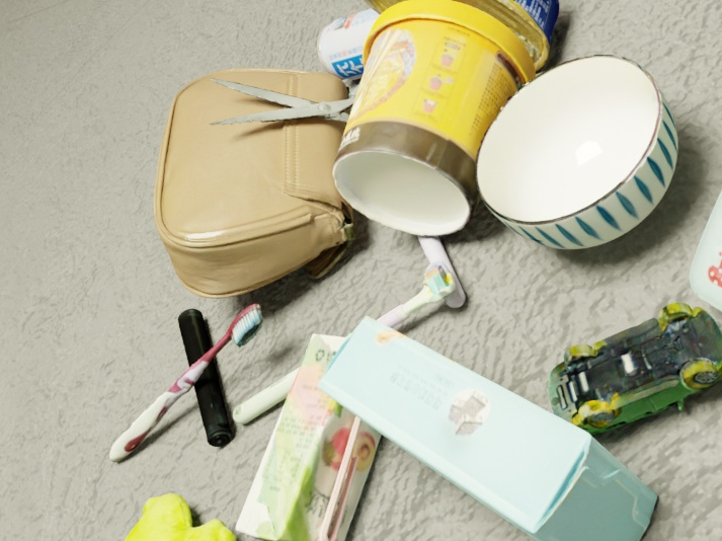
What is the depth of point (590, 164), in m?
0.51
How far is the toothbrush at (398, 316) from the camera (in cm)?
60.5
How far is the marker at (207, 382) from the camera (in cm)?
68.2
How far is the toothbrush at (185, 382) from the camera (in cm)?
65.9
